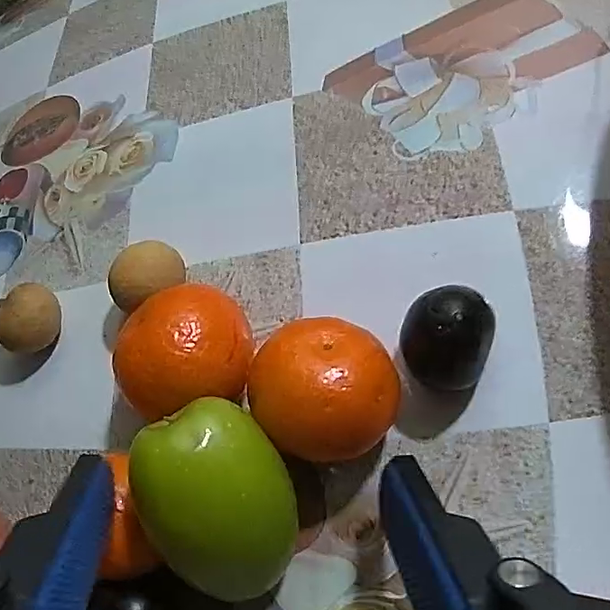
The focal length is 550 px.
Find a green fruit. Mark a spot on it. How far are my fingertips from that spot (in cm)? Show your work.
Where the fingertips would meet: at (246, 477), depth ≈ 12.9 cm
Green fruit: at (211, 492), depth ≈ 11.0 cm
Ahead = object depth − fingertip depth = 11.0 − 12.9 = -1.9 cm
Right of the fingertips ≈ -0.7 cm
Down from the fingertips ≈ -0.2 cm
Straight-line distance = √(ahead² + right² + down²) = √((-1.9)² + (-0.7)² + (-0.2)²) = 2.0 cm
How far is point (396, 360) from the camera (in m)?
0.15
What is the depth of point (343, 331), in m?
0.13
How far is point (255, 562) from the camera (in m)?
0.12
